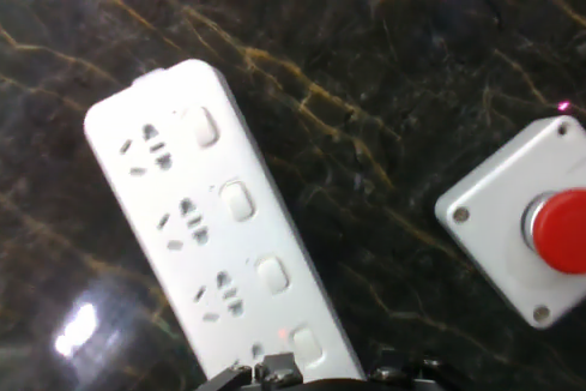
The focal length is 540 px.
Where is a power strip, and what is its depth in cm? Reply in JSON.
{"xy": [171, 143], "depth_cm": 27.7}
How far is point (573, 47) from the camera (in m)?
0.30
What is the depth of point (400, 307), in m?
0.32
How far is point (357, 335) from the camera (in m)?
0.32
